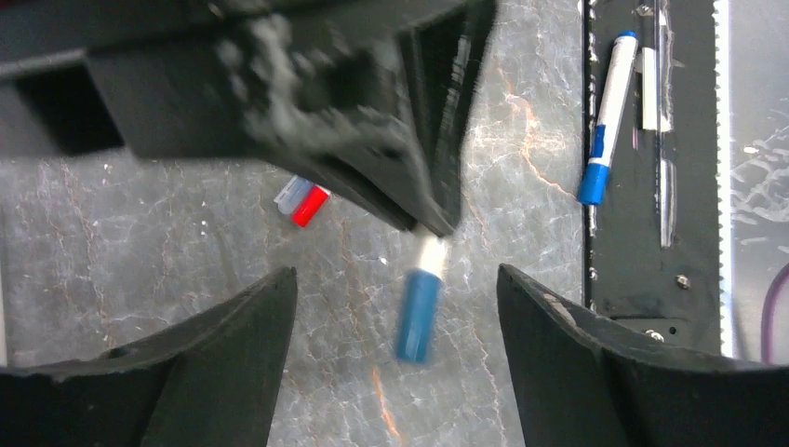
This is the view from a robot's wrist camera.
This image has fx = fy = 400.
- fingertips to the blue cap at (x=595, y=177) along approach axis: 144 mm.
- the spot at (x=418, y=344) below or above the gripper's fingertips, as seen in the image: Below.
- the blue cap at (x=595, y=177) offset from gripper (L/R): Right: 154 mm.
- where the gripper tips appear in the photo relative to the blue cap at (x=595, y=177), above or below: Below.
